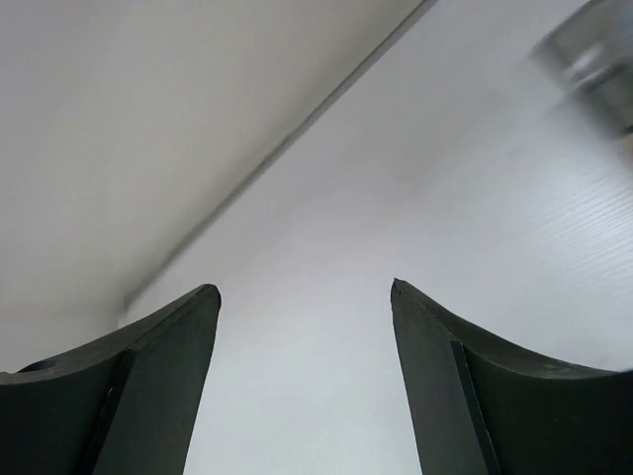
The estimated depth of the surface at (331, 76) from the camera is 451 mm.
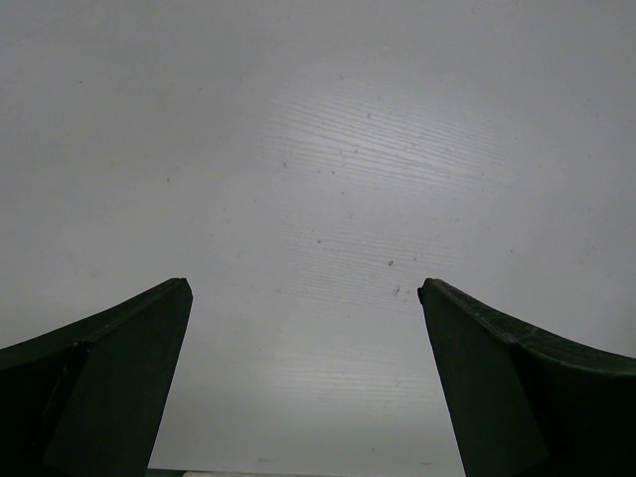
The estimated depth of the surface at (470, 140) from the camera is 371 mm.
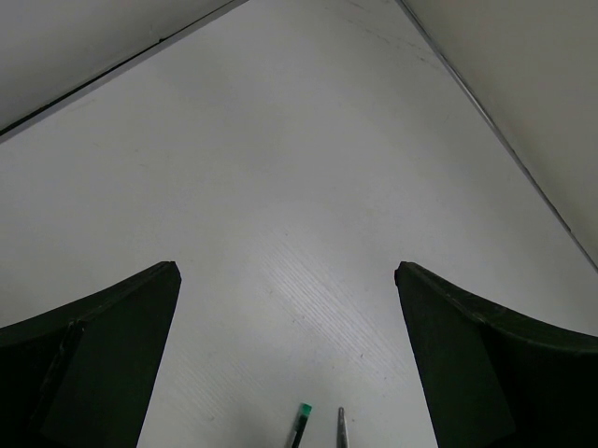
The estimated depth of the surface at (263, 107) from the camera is 441 mm.
